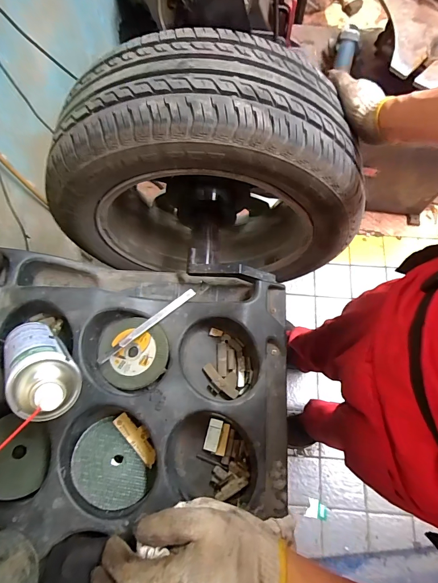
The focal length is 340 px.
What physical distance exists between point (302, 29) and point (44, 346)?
1.39 m

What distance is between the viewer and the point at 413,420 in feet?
1.15

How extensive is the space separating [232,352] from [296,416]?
2.830 feet

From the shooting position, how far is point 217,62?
0.46 m

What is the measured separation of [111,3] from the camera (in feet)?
5.93

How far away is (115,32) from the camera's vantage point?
1832 millimetres

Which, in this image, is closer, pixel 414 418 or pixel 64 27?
pixel 414 418

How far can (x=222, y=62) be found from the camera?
458 millimetres

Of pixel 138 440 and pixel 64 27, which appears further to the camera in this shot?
pixel 64 27

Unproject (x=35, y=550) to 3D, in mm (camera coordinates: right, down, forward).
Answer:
(-189, 267, 352)

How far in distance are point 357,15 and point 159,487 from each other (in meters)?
2.65

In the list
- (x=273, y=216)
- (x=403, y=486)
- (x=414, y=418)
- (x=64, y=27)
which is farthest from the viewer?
(x=64, y=27)

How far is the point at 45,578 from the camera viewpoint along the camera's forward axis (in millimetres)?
340

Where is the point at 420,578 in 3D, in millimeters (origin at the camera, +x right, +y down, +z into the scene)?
(614, 876, 1042)

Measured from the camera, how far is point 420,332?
1.158 feet

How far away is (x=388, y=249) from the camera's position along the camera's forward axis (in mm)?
1506

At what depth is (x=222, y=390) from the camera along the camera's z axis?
1.572ft

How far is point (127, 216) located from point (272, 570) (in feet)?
2.28

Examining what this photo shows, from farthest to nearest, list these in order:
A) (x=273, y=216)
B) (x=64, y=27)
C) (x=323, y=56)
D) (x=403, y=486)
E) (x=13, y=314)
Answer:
(x=64, y=27), (x=323, y=56), (x=273, y=216), (x=13, y=314), (x=403, y=486)

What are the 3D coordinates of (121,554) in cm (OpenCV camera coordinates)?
(-9.1, 24.4, 31.7)

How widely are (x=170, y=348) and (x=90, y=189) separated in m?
0.30

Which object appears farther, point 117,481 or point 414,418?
point 117,481

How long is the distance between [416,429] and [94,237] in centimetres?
65.4
